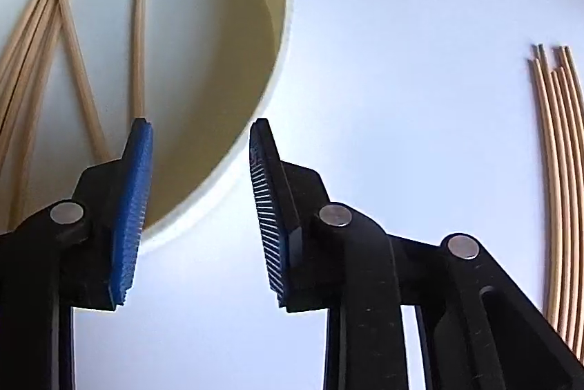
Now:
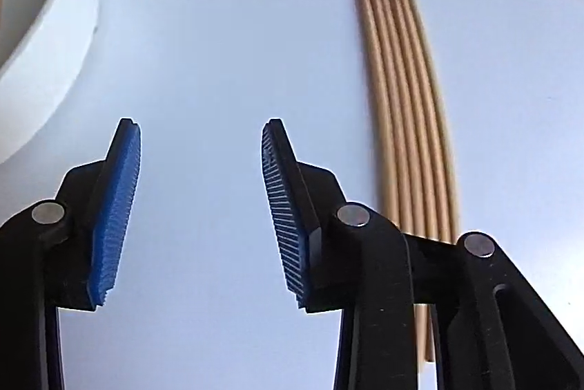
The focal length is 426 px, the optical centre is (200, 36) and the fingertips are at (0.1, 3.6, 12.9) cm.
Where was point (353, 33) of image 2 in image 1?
[529, 114]
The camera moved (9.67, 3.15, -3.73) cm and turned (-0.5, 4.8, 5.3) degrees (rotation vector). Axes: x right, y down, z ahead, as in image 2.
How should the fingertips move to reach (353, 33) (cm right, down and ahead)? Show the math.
Same point in image 1: (529, 114)
Lens distortion: too large to triangulate
Depth ≈ 26.0 cm
Right of the camera ≈ 9.8 cm
Down from the camera ≈ -0.2 cm
Offset = (right, down, depth) - fingertips = (9.8, -0.2, 26.0) - (0.1, 3.6, 12.9) = (9.7, -3.8, 13.1) cm
Between the fingers? no
